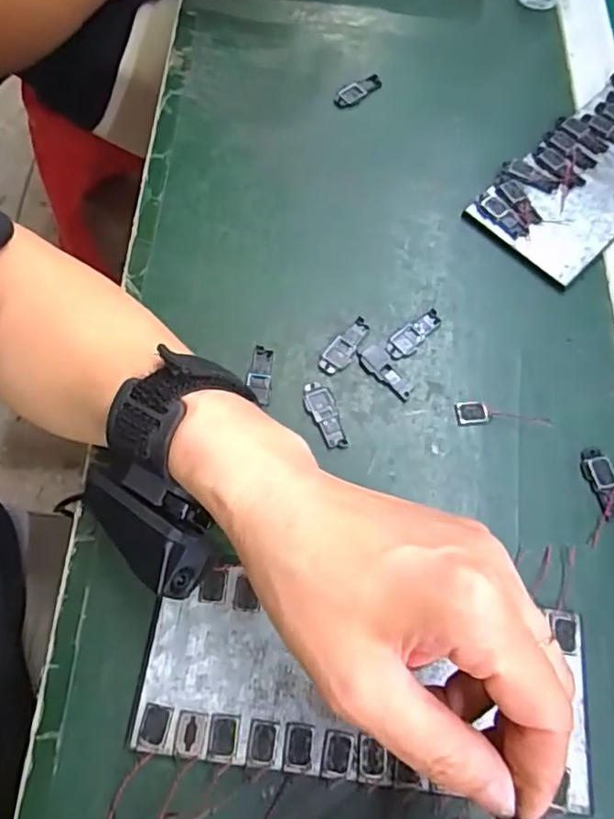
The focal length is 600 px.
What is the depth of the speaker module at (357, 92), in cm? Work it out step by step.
Edges: (333, 103), (381, 81)
Real size: about 3.9 cm
Size in the image = sqrt((381 - 333)^2 + (103 - 81)^2) = 53 px
Distance = focal length * real size / size in the image = 600 * 3.9 / 53 = 44.2 cm
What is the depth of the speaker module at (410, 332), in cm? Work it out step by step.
Edges: (387, 352), (440, 319)
Real size: about 3.7 cm
Size in the image = sqrt((440 - 387)^2 + (352 - 319)^2) = 62 px
Distance = focal length * real size / size in the image = 600 * 3.7 / 62 = 35.8 cm
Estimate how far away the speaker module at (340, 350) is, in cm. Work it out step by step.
Edges: (367, 324), (322, 372)
Real size: about 3.8 cm
Size in the image = sqrt((367 - 322)^2 + (372 - 324)^2) = 66 px
Distance = focal length * real size / size in the image = 600 * 3.8 / 66 = 34.5 cm
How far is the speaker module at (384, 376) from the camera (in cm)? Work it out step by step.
Edges: (364, 348), (408, 400)
Real size: about 3.9 cm
Size in the image = sqrt((408 - 364)^2 + (400 - 348)^2) = 68 px
Distance = focal length * real size / size in the image = 600 * 3.9 / 68 = 34.4 cm
